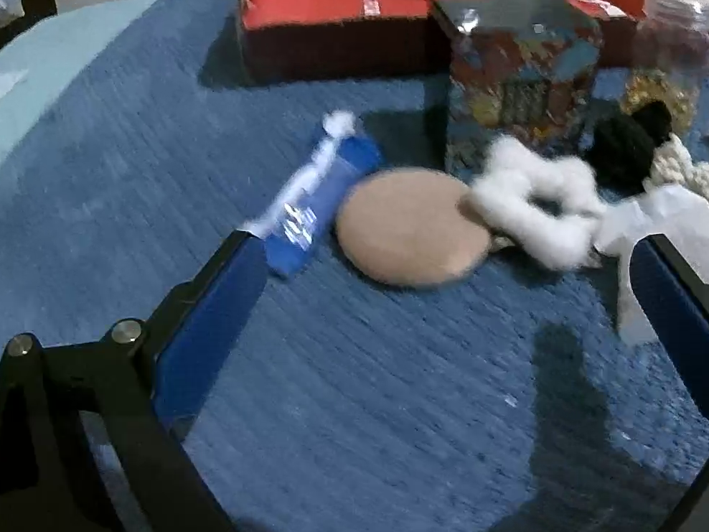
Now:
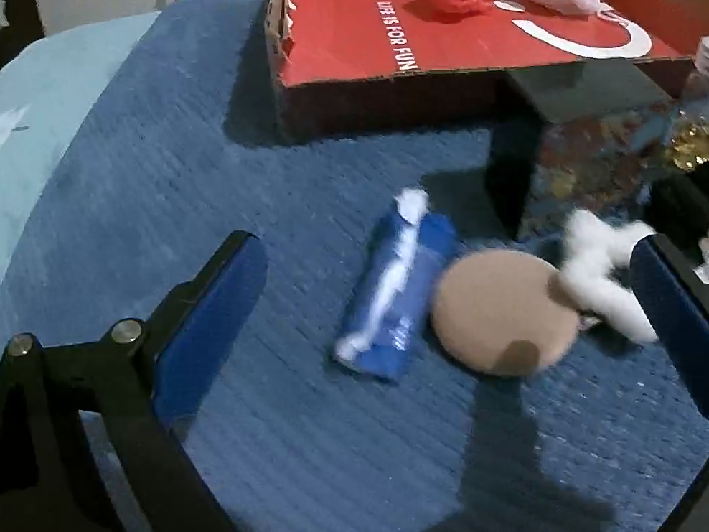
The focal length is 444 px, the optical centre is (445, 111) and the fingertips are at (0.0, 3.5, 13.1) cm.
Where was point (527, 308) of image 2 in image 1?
[434, 221]
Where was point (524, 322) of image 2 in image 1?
[428, 233]
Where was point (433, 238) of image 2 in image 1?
[355, 155]
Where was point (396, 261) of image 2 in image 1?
[310, 166]
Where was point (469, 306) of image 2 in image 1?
[376, 215]
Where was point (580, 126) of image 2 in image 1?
[494, 42]
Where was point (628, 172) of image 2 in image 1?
[562, 106]
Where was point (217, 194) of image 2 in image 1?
[176, 121]
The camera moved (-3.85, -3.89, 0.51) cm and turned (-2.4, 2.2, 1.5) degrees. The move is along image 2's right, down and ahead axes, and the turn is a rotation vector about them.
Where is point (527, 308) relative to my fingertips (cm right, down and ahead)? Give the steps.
Same point in image 1: (434, 221)
Lens distortion: too large to triangulate
Depth by eye ≈ 14.5 cm
Right of the camera ≈ 2.9 cm
Down from the camera ≈ 7.0 cm
Offset = (right, down, depth) - fingertips = (2.9, 7.0, 14.5) - (0.0, 3.5, 13.1) = (2.9, 3.5, 1.4) cm
Would closing now pinch that exact spot? no
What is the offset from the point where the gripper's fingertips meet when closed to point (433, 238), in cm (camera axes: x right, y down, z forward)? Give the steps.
Same point in image 1: (355, 155)
Lens distortion: small
Corrected for the turn = (355, 155) rotated by (2.4, -2.2, -1.5) degrees = (338, 139)
Disparity in y = 139 - 238 = -99 px
Pixels from centre = 139 - 111 = 28 px
Depth = (focal length * move down - pixels from centre * move ahead) / disparity = (444 * (-3.89) - 28 * 0.51) / (-99) = (-1727.16 - 14.28) / (-99) = -1741.44 / (-99) = 17.6 cm
Right of the camera ≈ -0.5 cm
Down from the camera ≈ 5.2 cm
Offset = (right, down, depth) - fingertips = (-0.5, 5.2, 17.6) - (0.0, 3.5, 13.1) = (-0.5, 1.7, 4.5) cm
Would closing now pinch that exact spot? no
